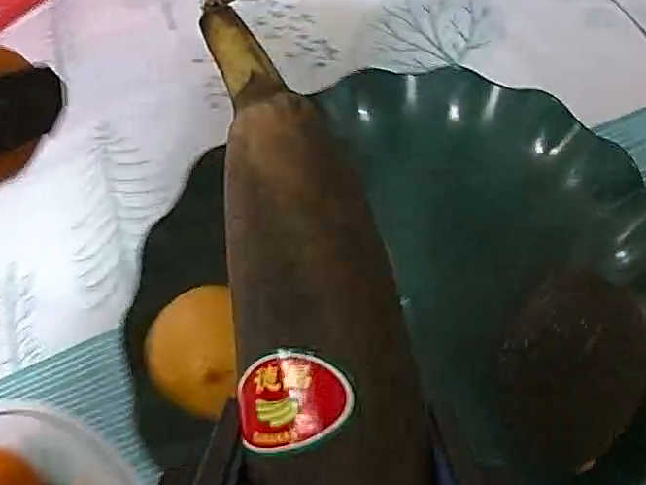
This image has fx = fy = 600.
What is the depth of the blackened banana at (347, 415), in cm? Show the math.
Actual size ≈ 3.1 cm
Edges: (243, 424), (423, 409)
Size in the image = √((423 - 243)² + (424 - 409)²) = 181 px
Depth = focal length · actual size / size in the image = 600 · 3.1 / 181 = 10.3 cm
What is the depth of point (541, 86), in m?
0.30
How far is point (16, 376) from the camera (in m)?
0.28
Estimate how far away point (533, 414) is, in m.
0.18
